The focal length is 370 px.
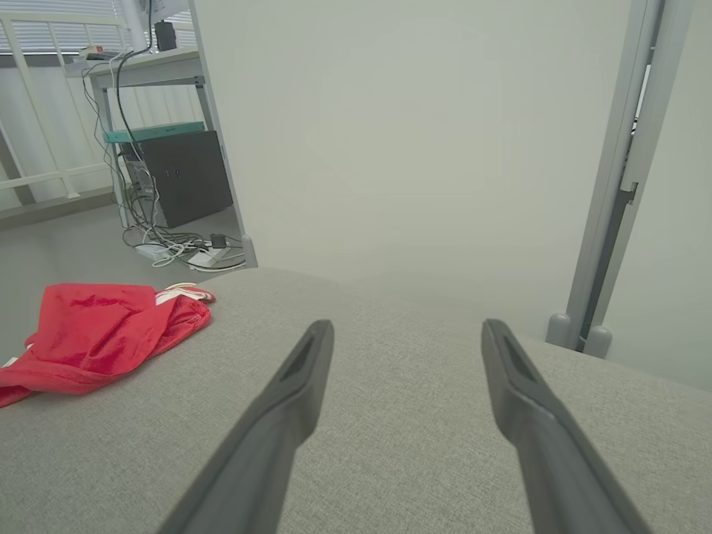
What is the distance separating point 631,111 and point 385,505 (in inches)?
24.22

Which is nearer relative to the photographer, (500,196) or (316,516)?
(316,516)

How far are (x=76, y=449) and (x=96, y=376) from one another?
0.078 metres

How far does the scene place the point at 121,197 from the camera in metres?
2.183

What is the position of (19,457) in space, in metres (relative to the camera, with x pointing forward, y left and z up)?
(0.331, 0.296, -0.168)

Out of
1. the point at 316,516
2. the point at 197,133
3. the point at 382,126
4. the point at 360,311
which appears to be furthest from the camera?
the point at 197,133

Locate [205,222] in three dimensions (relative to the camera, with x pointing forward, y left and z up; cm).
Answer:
(237.8, 91.2, 26.3)

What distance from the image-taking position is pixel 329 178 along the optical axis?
94.0 centimetres

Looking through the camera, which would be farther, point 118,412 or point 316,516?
point 118,412

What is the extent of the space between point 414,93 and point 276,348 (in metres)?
0.558

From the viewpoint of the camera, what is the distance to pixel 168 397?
36.9 centimetres

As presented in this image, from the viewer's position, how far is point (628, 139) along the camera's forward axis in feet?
1.712

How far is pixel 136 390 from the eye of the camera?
38.5cm

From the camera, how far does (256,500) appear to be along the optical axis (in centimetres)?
6.0

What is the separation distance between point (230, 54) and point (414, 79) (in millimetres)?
534

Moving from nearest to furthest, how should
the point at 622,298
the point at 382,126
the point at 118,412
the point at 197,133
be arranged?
the point at 118,412
the point at 622,298
the point at 382,126
the point at 197,133

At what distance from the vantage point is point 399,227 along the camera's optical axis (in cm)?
85.5

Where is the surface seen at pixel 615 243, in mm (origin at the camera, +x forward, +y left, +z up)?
(573, -438, 42)

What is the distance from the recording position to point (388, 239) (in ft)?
2.918

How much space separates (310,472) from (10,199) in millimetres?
3205

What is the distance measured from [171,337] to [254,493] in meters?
0.449

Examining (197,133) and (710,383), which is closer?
(710,383)

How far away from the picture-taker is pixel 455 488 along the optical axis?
0.798 ft
